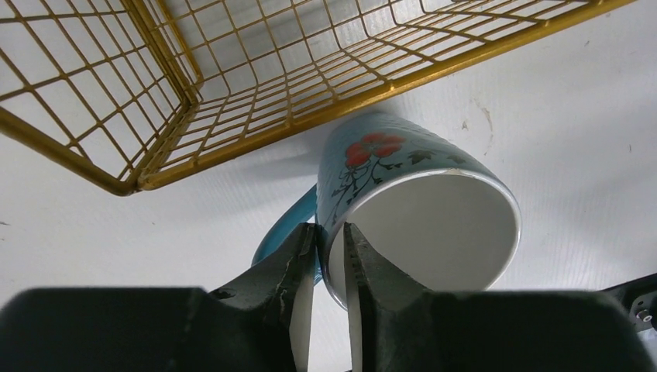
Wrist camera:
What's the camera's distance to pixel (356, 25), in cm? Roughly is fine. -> 18
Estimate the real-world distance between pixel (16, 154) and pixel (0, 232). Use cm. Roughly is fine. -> 6
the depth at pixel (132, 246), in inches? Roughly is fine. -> 9
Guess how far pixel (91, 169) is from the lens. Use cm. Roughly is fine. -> 8
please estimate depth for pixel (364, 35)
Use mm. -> 184
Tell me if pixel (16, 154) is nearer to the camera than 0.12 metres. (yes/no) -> no
